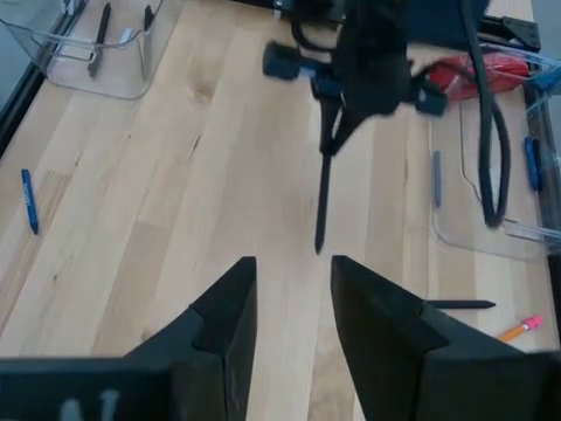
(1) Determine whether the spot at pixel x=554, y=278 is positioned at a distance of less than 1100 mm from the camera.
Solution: Yep.
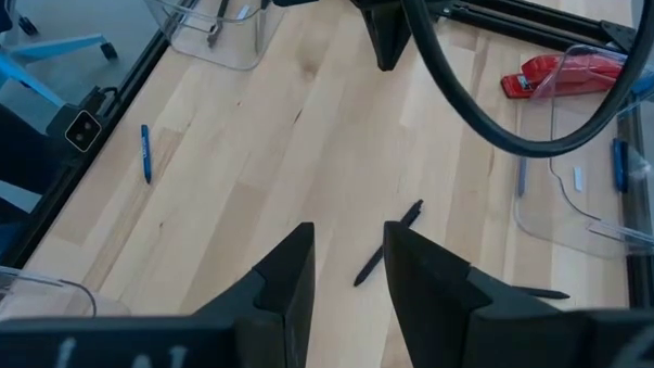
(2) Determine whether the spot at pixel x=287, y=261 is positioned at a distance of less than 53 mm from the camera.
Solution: Nope.
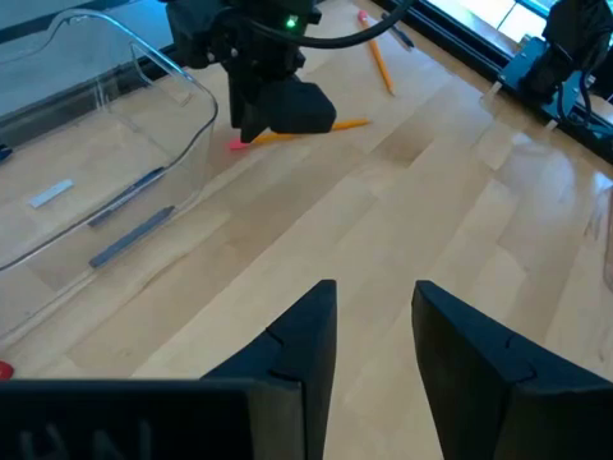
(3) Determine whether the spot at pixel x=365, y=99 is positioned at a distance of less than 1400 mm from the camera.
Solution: Yep.
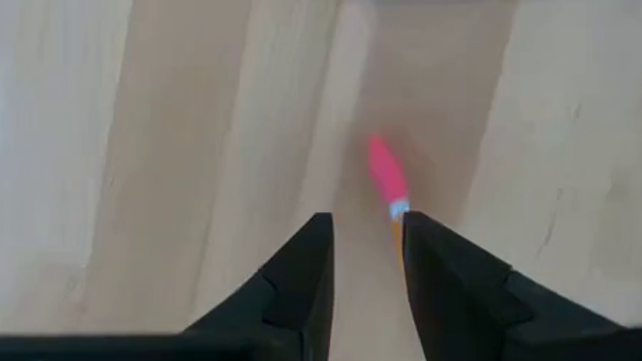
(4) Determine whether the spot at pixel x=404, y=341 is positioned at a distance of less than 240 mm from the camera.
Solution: Yep.
